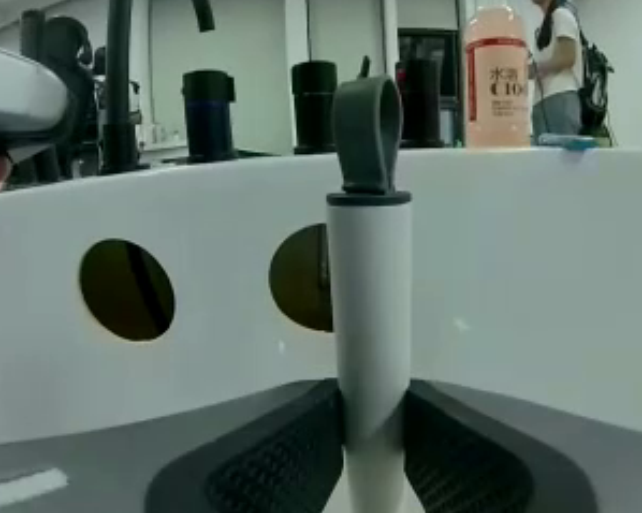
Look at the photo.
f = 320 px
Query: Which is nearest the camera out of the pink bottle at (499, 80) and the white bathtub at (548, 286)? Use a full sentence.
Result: From the camera's viewpoint, the closer of the pink bottle at (499, 80) and the white bathtub at (548, 286) is the pink bottle.
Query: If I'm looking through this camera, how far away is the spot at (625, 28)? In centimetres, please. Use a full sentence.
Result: Along the camera's viewing axis, the spot at (625, 28) is 170.1 cm out.
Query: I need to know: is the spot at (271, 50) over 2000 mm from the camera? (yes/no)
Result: yes
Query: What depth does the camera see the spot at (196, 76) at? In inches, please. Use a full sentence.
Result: The spot at (196, 76) lies at roughly 9.6 in from the camera.
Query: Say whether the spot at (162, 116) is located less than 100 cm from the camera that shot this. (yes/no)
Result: no
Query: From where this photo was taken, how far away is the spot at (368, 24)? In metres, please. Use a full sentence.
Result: Measured from the camera, the spot at (368, 24) is 2.686 m away.
